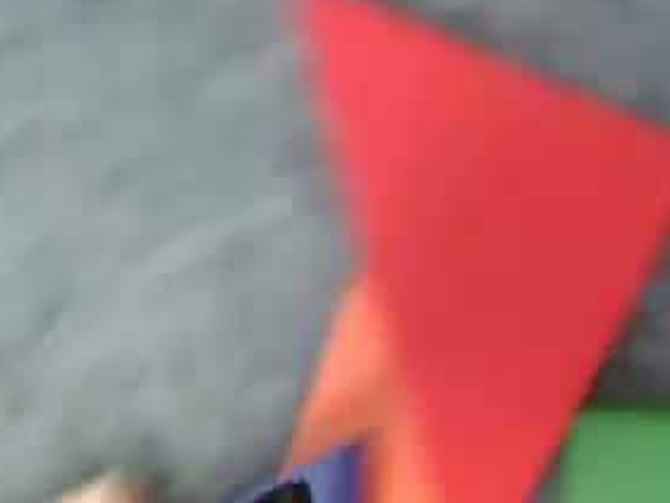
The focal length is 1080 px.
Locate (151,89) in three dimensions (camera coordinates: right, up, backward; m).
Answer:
(-0.030, 0.026, -0.182)

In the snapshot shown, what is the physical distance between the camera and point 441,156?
0.158m

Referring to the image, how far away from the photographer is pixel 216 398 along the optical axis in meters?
0.177

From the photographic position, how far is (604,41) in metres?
0.157

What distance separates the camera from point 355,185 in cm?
16.3

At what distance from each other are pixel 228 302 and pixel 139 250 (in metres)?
0.018

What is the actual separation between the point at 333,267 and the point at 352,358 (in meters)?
0.015

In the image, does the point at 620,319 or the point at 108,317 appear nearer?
the point at 620,319

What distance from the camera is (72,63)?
18.7 centimetres

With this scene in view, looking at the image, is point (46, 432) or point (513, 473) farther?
point (46, 432)

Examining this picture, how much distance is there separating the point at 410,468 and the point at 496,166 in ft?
0.154

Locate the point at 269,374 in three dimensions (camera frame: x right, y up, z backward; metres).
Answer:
(-0.011, -0.020, -0.174)

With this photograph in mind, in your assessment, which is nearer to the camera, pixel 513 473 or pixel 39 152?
pixel 513 473

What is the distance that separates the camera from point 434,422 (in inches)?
6.13

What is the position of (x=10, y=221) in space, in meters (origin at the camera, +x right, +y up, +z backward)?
(-0.056, 0.005, -0.191)

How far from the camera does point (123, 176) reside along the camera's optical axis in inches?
7.23

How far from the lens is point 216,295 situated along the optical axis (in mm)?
177

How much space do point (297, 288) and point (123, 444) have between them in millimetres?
42

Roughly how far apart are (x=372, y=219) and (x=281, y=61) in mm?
31

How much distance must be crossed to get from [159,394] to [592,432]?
2.84 inches

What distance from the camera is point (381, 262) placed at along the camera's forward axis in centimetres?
16.1
